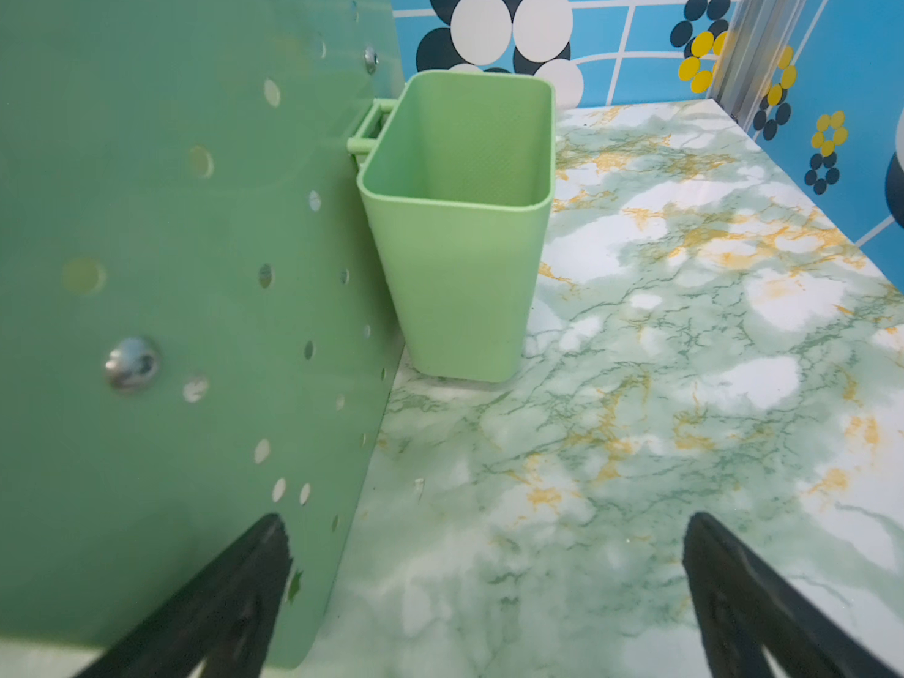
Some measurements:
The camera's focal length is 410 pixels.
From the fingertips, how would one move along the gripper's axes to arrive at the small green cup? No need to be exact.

It's 6 millimeters left, 50 millimeters up and 64 millimeters forward.

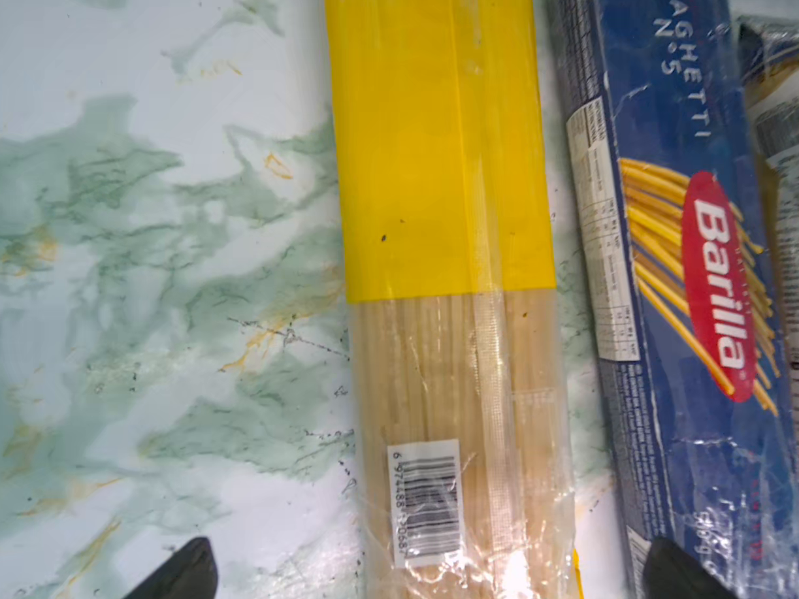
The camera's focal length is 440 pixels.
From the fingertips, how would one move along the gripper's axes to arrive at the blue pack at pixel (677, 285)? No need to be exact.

It's 99 millimeters right, 20 millimeters up and 94 millimeters forward.

